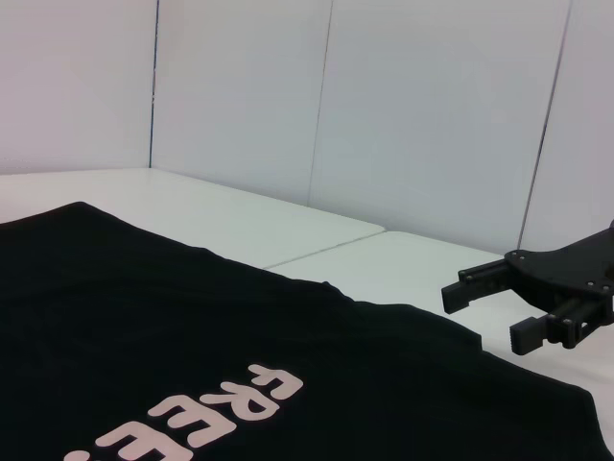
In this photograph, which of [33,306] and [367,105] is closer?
[33,306]

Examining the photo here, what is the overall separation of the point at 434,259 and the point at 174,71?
0.67m

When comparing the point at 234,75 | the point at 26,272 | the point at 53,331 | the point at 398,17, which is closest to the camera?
the point at 53,331

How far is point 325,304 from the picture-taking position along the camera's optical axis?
591mm

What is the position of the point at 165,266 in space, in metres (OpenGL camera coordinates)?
(-0.149, -0.036, -0.648)

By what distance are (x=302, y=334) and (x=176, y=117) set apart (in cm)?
80.0

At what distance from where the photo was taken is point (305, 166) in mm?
1095

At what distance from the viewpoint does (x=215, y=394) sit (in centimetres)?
40.9

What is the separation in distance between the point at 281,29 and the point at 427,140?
337mm

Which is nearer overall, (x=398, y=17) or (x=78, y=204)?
(x=78, y=204)

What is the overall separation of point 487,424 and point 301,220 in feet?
1.98

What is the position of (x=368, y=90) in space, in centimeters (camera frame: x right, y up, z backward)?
(11.7, 24.6, -100.4)

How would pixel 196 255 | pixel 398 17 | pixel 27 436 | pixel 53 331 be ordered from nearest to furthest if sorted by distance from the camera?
pixel 27 436 < pixel 53 331 < pixel 196 255 < pixel 398 17

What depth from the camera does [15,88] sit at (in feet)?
3.31

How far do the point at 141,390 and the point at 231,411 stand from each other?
65mm

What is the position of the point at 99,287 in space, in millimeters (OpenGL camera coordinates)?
(-194, -51, -567)

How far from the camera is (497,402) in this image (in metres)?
0.43

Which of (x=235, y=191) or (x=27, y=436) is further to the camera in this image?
(x=235, y=191)

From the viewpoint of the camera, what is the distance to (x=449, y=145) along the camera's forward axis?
3.125 feet

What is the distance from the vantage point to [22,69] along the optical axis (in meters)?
1.01

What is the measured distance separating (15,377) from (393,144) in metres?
0.74

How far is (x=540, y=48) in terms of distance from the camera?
33.96 inches

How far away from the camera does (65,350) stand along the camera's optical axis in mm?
444
